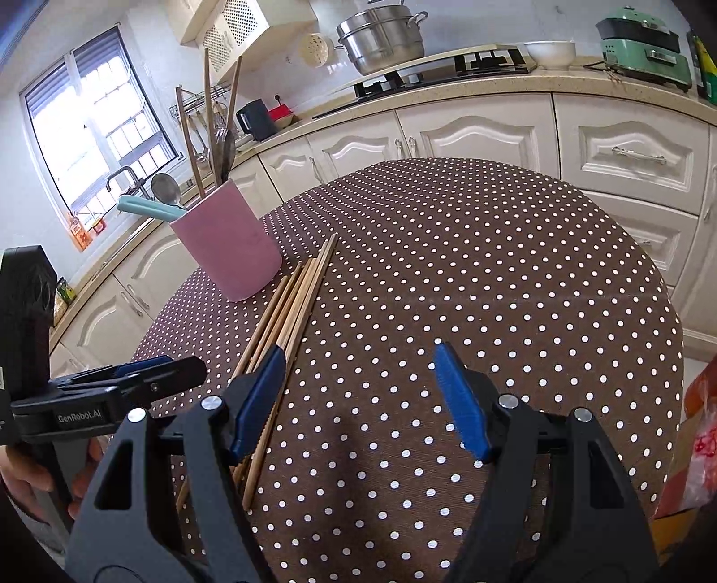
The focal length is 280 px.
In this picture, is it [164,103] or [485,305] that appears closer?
[485,305]

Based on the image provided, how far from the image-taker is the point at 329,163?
0.940m

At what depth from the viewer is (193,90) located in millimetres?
1248

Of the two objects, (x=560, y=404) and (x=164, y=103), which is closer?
(x=560, y=404)

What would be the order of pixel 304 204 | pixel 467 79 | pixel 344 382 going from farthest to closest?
pixel 467 79, pixel 304 204, pixel 344 382

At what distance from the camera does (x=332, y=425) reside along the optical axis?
0.445ft

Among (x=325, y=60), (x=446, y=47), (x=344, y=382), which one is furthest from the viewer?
(x=325, y=60)

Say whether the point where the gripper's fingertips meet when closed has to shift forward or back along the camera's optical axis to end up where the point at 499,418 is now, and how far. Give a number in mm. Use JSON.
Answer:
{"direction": "back", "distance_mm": 61}

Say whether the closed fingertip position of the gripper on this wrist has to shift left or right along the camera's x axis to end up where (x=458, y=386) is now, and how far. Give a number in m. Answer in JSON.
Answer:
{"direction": "right", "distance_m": 0.033}

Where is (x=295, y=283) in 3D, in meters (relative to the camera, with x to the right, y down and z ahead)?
(-0.060, 0.006, 0.250)

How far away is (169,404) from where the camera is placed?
0.623ft

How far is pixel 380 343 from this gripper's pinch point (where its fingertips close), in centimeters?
4.1

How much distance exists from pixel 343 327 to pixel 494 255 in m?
0.121

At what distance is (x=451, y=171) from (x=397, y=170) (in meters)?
0.090

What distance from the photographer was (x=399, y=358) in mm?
155

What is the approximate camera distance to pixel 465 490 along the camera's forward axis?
3.37 inches

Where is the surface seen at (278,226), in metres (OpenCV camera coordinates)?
(-0.119, -0.073, 0.388)

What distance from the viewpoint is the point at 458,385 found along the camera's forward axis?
88mm

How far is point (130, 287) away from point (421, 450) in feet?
4.044

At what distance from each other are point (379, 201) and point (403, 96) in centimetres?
45.9

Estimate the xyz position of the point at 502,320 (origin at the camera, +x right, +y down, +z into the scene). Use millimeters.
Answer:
(82, 25, 144)

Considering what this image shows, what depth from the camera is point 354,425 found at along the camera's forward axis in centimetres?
13.2

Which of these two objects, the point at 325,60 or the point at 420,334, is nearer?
the point at 420,334

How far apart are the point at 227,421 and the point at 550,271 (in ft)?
0.629

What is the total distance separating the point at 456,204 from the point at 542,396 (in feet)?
0.651

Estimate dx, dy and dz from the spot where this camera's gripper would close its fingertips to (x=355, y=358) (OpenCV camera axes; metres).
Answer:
(-0.004, 0.014, 0.037)

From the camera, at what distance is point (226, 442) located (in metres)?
0.061
